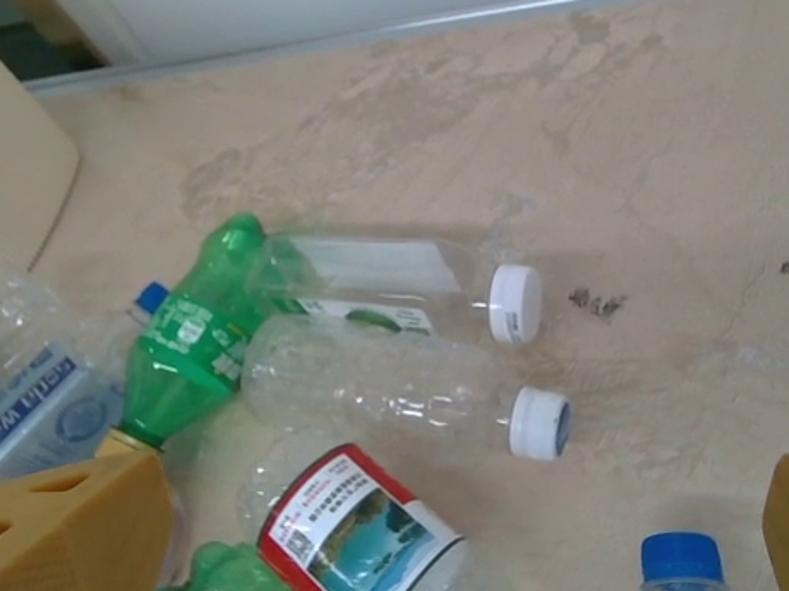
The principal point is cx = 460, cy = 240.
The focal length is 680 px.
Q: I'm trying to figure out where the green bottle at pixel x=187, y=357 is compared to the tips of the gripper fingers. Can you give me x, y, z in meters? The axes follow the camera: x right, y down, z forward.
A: (-0.150, 0.030, 0.275)
